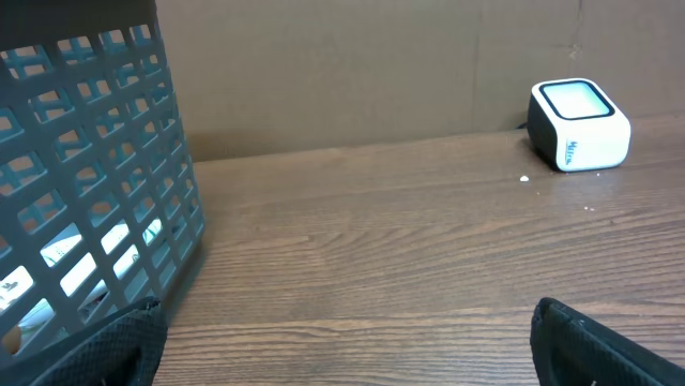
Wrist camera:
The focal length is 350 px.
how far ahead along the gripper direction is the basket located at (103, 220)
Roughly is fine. 13 centimetres
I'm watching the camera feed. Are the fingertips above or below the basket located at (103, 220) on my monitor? below
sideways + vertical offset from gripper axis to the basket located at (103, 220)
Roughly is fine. left by 16 centimetres and down by 4 centimetres
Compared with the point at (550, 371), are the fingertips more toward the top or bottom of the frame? top
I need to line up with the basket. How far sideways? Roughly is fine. left by 16 centimetres
